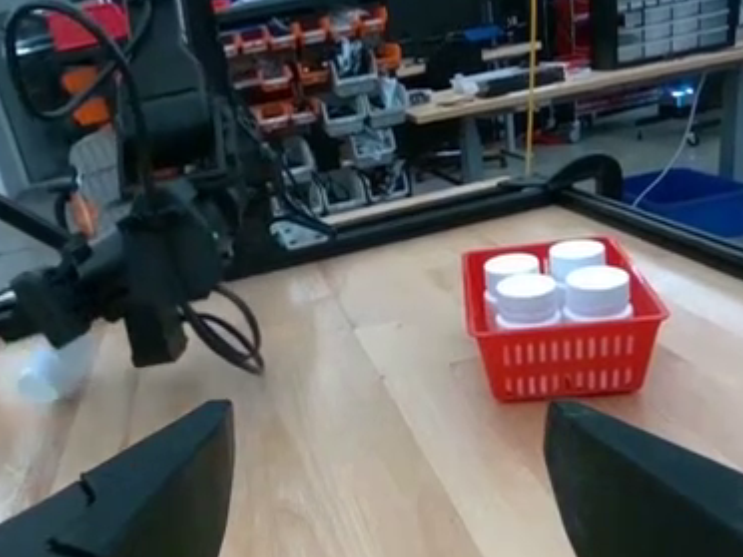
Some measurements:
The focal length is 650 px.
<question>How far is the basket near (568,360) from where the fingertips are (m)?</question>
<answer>~0.315 m</answer>
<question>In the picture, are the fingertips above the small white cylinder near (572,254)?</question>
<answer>No</answer>
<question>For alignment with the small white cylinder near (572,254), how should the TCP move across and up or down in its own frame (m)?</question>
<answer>Right: 0.155 m, down: 0.057 m</answer>
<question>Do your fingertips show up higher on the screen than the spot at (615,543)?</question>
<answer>Yes</answer>
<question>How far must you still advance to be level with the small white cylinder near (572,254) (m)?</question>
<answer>~0.322 m</answer>
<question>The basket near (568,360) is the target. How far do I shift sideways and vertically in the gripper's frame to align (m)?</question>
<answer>Right: 0.138 m, down: 0.108 m</answer>
